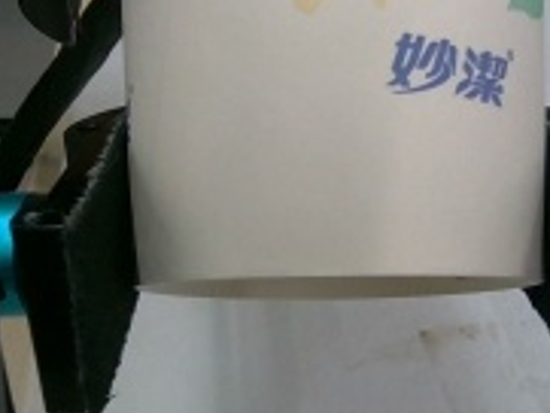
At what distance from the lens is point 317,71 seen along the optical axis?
0.247 ft

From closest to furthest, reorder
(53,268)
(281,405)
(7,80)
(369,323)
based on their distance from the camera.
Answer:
1. (53,268)
2. (281,405)
3. (369,323)
4. (7,80)

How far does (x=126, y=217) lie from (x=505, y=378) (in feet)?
0.60

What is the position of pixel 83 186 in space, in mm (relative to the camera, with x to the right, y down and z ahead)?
(-23, -2, 80)

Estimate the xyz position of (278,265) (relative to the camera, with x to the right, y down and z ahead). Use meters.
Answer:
(0.000, 0.007, 0.078)

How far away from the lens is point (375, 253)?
0.08 m

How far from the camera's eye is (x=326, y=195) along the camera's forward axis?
0.252 feet

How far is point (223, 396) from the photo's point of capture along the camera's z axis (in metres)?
0.22

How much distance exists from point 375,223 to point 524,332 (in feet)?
0.64

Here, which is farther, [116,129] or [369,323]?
[369,323]

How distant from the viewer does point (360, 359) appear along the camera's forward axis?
0.771 feet

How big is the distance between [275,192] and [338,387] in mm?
162

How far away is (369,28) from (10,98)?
1.70 metres

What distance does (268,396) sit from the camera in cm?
22.2

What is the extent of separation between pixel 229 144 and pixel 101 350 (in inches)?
1.20

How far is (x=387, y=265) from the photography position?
7.8 cm

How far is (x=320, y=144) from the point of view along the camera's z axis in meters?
0.08

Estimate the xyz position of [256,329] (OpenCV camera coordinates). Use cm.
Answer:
(-0.7, 4.5, 24.3)

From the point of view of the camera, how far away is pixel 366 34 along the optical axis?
0.07 metres

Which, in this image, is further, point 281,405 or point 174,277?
point 281,405

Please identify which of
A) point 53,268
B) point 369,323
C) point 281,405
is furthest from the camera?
point 369,323

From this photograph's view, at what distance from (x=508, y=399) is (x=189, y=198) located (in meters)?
0.18
